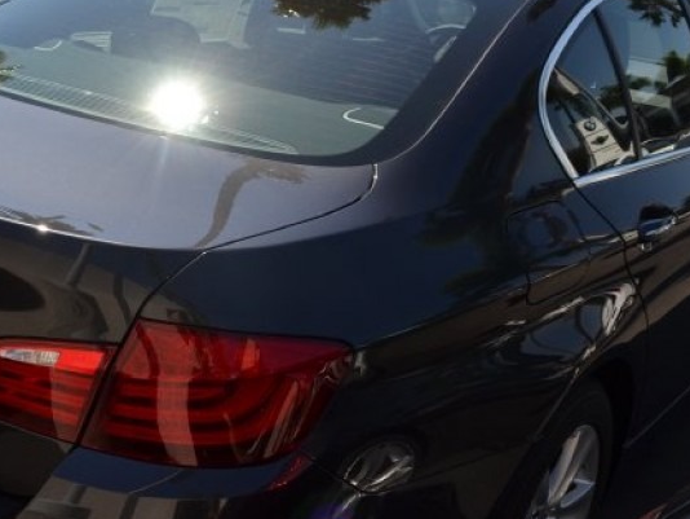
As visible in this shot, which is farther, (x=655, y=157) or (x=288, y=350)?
(x=655, y=157)

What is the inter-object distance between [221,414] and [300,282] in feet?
0.87

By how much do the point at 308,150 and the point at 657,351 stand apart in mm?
1309

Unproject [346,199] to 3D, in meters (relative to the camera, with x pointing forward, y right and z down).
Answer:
(2.37, 0.00, -0.11)

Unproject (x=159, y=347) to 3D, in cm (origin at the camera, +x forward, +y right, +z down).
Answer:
(203, -30, 14)

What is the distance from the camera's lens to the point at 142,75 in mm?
2887

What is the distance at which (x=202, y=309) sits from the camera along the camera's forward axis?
203 centimetres

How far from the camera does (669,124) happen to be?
359 cm

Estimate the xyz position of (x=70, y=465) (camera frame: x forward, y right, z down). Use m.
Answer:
(2.07, -0.46, 0.35)

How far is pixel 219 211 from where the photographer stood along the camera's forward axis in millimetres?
2254

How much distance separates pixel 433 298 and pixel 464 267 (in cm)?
14

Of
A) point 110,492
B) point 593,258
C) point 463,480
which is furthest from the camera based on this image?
point 593,258

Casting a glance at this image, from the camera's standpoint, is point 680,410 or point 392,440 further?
point 680,410

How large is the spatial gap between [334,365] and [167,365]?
0.29 m

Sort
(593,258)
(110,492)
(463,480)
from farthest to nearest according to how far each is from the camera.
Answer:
1. (593,258)
2. (463,480)
3. (110,492)

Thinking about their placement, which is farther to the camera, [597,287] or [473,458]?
[597,287]

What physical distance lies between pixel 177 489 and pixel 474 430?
0.69 m

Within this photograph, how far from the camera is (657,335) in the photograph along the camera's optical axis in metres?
3.37

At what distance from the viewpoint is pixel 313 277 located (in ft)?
7.06

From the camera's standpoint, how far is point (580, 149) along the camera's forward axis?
3.01 metres

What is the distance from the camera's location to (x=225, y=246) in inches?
83.6

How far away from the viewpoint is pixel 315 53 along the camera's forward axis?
295 cm

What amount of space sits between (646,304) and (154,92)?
4.47 ft
